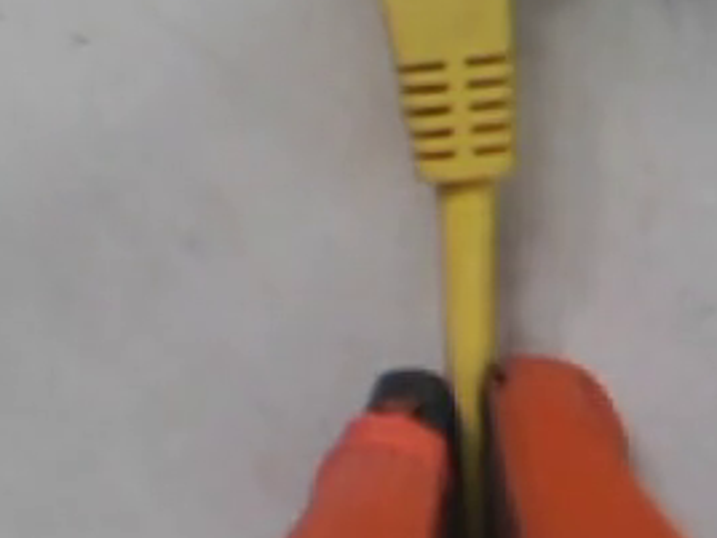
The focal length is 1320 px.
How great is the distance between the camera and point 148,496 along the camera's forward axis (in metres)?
0.134

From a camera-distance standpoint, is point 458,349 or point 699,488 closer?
point 458,349

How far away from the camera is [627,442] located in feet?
0.448

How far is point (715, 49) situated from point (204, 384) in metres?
0.062

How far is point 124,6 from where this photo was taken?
0.131 m

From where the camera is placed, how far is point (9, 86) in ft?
0.430

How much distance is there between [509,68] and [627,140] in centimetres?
2.6

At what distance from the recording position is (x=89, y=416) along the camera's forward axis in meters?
0.133

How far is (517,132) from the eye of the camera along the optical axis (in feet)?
0.434

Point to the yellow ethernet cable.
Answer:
(469, 263)

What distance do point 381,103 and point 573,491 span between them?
52mm

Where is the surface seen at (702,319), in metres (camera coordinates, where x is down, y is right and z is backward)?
(0.005, 0.036, -0.136)

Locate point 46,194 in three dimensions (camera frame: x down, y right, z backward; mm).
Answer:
(-7, -30, -132)

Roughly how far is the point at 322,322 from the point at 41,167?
0.031 metres

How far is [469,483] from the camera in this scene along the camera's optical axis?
0.362 feet

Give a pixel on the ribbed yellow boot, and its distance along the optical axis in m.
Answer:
(445, 38), 0.110 m

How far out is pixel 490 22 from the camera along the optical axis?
0.110m
